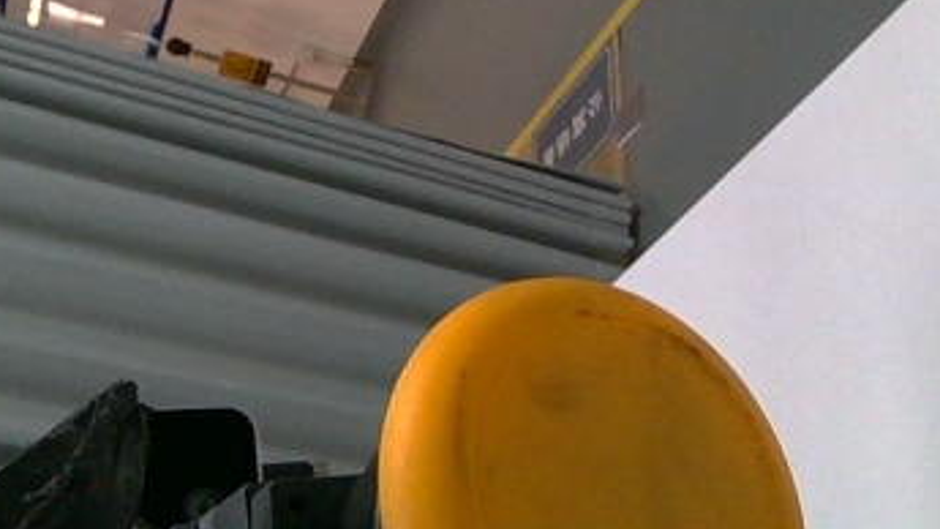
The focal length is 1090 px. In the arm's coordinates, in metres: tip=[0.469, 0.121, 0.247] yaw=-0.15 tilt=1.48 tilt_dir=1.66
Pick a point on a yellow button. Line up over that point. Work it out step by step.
Yellow button: at (595, 524)
Where the gripper would land: right of the image
Error right in the image ≈ 0.015 m, ignoring height (the point only appears left of the landing spot because of the viewpoint)
Error up in the image ≈ -0.019 m
Image right, in the arm's axes = (cos(yaw), sin(yaw)) = (cos(-0.15), sin(-0.15)) = (0.989, -0.149)
Image up, in the arm's axes = (-sin(yaw), cos(yaw)) = (0.149, 0.989)
Move = error right × image right + error up × image up = 0.015 × (0.989, -0.149) + (-0.019) × (0.149, 0.989) = (0.012, -0.021) m
Target = tip + move = (0.469, 0.121) + (0.012, -0.021) = (0.481, 0.100) m
Distance to move = √(0.012² + (-0.021)²) = 0.024 m
Lined up before moving (within 0.02 m)? 0.024 ≥ 0.02, so no
